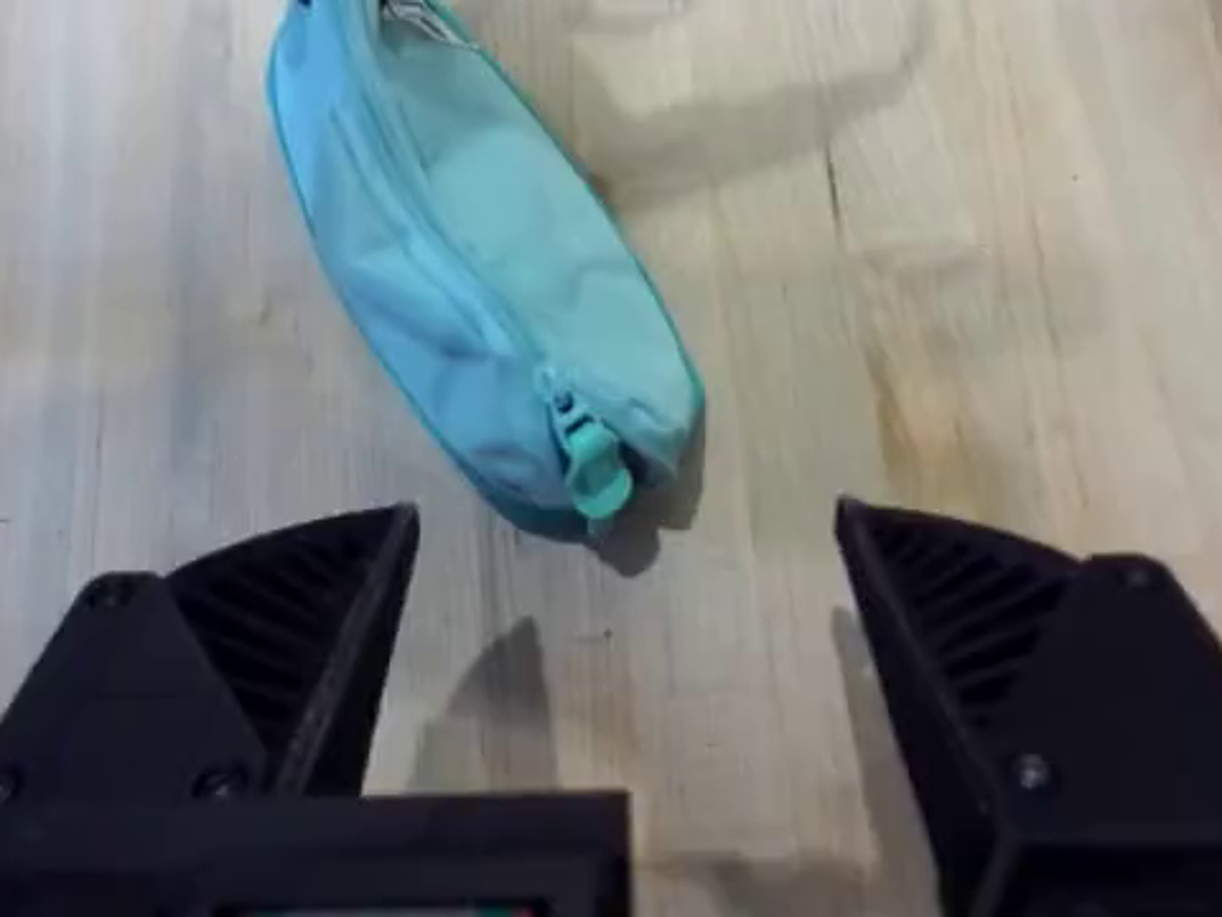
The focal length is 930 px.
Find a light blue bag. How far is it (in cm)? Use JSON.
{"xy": [492, 284], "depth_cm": 24.6}
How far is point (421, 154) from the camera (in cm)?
26.0
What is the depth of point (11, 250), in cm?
36.5
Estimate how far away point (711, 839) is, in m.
0.281
